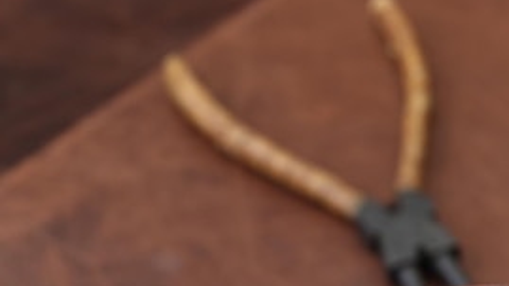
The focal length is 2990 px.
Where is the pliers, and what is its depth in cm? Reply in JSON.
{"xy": [373, 218], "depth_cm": 98.0}
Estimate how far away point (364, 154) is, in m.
1.02
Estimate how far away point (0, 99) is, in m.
1.09
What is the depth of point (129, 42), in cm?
111.2
